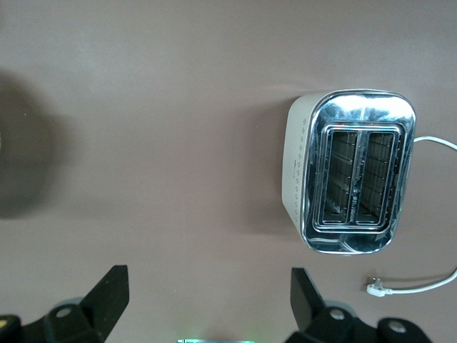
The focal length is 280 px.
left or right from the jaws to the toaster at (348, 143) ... Right.
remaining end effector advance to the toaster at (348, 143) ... 24.5 cm.
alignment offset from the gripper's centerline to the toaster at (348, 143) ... 18.4 cm right, 7.5 cm up.
